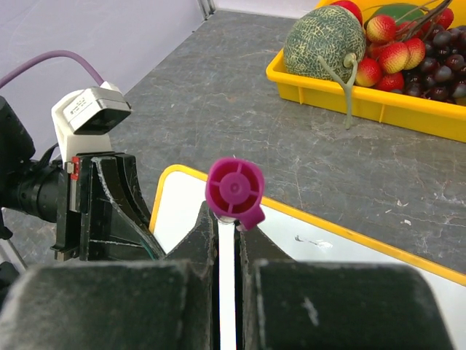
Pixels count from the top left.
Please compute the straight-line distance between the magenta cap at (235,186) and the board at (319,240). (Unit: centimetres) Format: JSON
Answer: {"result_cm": 14.5}
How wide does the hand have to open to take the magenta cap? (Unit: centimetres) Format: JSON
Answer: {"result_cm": 1.6}
